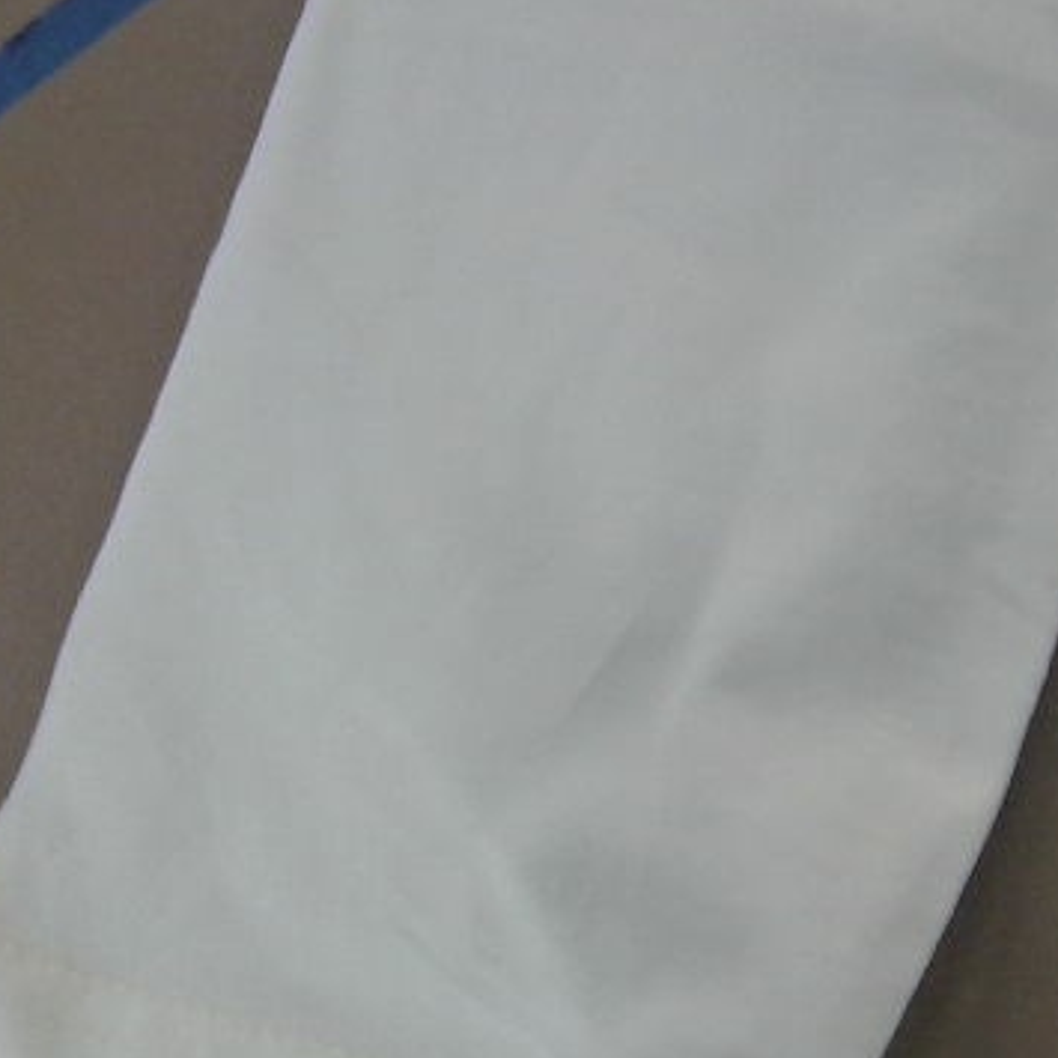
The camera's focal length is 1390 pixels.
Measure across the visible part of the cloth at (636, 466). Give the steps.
True size ~ 12.2 cm
Endpoints: (202, 293), (1054, 634)
Apparent size = sqrt((1054 - 202)**2 + (634 - 293)**2) = 918 px
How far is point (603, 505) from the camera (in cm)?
17.6
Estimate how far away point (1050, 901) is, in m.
0.160
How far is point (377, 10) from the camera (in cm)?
19.7
